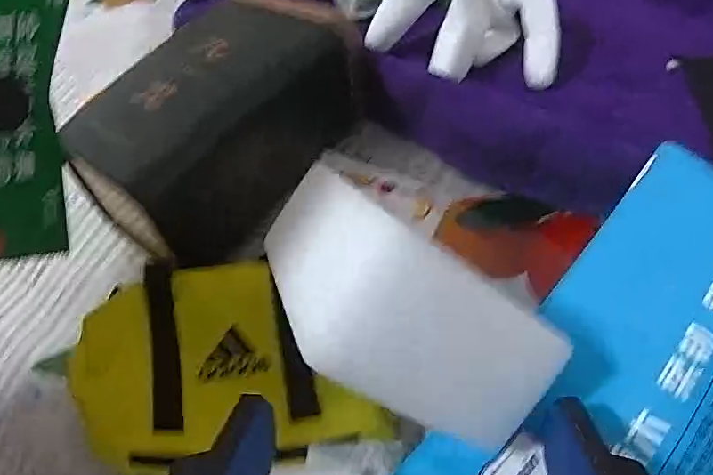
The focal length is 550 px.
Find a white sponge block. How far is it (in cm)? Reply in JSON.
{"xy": [388, 314], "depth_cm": 10.2}
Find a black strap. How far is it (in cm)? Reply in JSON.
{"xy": [700, 69], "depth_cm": 27.0}
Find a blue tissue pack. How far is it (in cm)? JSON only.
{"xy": [700, 309], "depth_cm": 13.4}
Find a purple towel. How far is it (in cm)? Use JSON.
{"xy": [571, 145], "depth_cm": 20.4}
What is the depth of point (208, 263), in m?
0.211
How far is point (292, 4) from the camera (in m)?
0.223
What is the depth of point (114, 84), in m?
0.203
